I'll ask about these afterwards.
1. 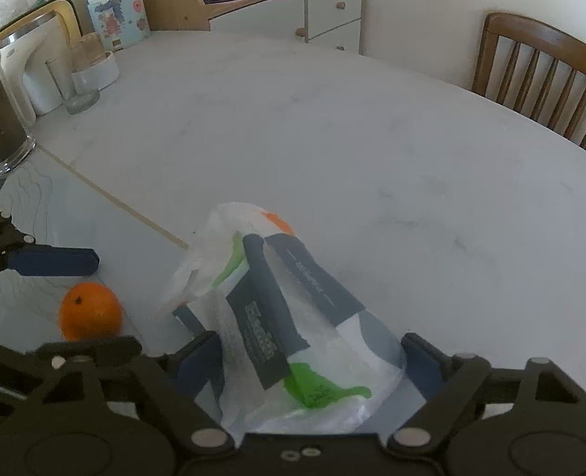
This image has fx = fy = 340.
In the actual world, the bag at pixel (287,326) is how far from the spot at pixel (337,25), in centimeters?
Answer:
90.8 centimeters
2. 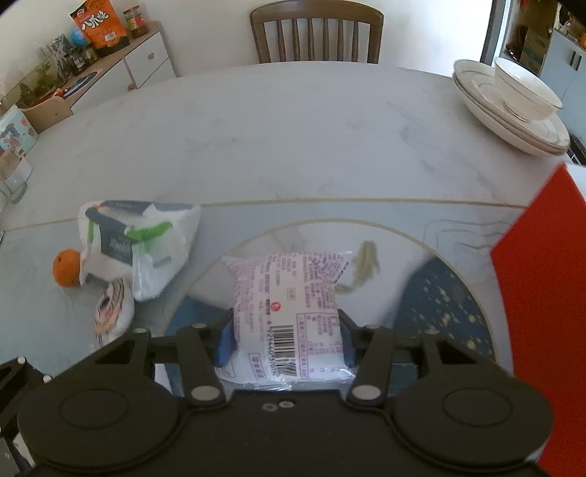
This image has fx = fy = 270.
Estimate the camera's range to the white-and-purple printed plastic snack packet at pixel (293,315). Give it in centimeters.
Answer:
11.5 centimeters
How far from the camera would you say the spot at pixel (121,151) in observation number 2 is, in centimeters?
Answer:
29.6 centimeters
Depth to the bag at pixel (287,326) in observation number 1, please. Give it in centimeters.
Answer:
10.2 centimeters
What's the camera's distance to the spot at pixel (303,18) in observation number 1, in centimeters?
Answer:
66.4 centimeters
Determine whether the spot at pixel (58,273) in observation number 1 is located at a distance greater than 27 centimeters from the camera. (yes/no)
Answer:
No
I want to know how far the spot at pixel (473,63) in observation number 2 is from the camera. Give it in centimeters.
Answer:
26.8 centimeters
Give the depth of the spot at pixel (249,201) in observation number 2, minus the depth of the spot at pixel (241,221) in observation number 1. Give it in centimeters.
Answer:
9.5 centimeters
